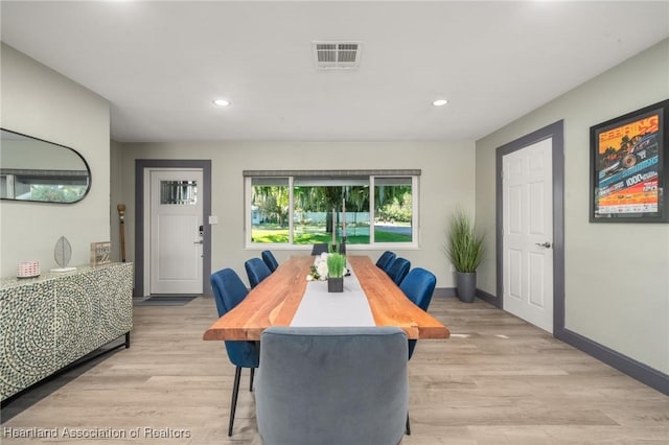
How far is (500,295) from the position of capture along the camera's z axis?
12.7 feet

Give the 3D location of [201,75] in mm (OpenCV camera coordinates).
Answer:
(-1123, -1237, 2418)

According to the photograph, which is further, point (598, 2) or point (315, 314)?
point (598, 2)

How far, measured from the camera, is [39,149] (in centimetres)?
220

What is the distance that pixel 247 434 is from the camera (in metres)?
1.63

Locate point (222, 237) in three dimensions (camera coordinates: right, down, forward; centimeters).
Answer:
(-176, 24, 451)

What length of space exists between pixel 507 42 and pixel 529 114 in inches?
69.1

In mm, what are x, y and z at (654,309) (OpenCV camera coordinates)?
(2283, 622, 2045)

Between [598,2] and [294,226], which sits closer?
[598,2]

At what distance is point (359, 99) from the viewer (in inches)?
113

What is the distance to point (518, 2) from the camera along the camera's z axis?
5.29 ft

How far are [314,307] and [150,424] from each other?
4.17 ft

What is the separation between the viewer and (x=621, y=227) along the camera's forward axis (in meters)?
2.28

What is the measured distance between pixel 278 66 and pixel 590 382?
3.36 meters

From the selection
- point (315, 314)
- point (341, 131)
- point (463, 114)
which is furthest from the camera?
point (341, 131)

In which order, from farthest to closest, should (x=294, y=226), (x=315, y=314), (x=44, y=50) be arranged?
(x=294, y=226)
(x=44, y=50)
(x=315, y=314)

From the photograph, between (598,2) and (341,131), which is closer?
(598,2)

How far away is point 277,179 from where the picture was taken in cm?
460

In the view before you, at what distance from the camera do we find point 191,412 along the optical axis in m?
1.81

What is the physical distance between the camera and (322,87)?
261cm

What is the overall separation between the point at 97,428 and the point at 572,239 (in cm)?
397

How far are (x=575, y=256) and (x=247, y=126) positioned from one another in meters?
3.91

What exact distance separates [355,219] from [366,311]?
3337 millimetres
